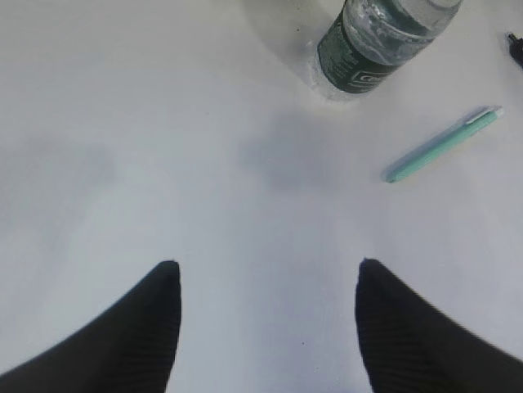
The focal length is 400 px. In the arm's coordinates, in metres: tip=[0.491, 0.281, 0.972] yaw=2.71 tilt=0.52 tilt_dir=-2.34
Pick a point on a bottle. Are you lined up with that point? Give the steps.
Bottle: at (374, 36)
Where the gripper would land: (218, 255)
Gap right in the image ≈ 0.088 m
Gap up in the image ≈ 0.139 m
Image right, in the arm's axes = (cos(yaw), sin(yaw)) = (cos(2.71), sin(2.71)) = (-0.908, 0.418)
Image up, in the arm's axes = (-sin(yaw), cos(yaw)) = (-0.418, -0.908)
Move = gap right × image right + gap up × image up = 0.088 × (-0.908, 0.418) + 0.139 × (-0.418, -0.908) = (-0.138, -0.089) m
Target = tip + move = (0.491, 0.281) + (-0.138, -0.089) = (0.353, 0.192) m
Distance to move = √((-0.138)² + (-0.089)²) = 0.164 m
Lined up (within 0.02 m)? 0.164 ≥ 0.02, so no
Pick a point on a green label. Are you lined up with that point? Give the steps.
Green label: at (355, 74)
Where the gripper would land: (218, 255)
Gap right in the image ≈ 0.092 m
Gap up in the image ≈ 0.133 m
Image right, in the arm's axes = (cos(yaw), sin(yaw)) = (cos(2.71), sin(2.71)) = (-0.908, 0.418)
Image up, in the arm's axes = (-sin(yaw), cos(yaw)) = (-0.418, -0.908)
Move = gap right × image right + gap up × image up = 0.092 × (-0.908, 0.418) + 0.133 × (-0.418, -0.908) = (-0.139, -0.082) m
Target = tip + move = (0.491, 0.281) + (-0.139, -0.082) = (0.352, 0.199) m
Distance to move = √((-0.139)² + (-0.082)²) = 0.161 m
Lined up (within 0.02 m)? 0.161 ≥ 0.02, so no
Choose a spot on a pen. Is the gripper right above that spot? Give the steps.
Pen: at (478, 122)
Where the gripper would land: (218, 255)
Gap right in the image ≈ 0.227 m
Gap up in the image ≈ 0.117 m
Image right, in the arm's axes = (cos(yaw), sin(yaw)) = (cos(2.71), sin(2.71)) = (-0.908, 0.418)
Image up, in the arm's axes = (-sin(yaw), cos(yaw)) = (-0.418, -0.908)
Move = gap right × image right + gap up × image up = 0.227 × (-0.908, 0.418) + 0.117 × (-0.418, -0.908) = (-0.255, -0.011) m
Target = tip + move = (0.491, 0.281) + (-0.255, -0.011) = (0.236, 0.270) m
Distance to move = √((-0.255)² + (-0.011)²) = 0.255 m
Lined up (within 0.02 m)? 0.255 ≥ 0.02, so no
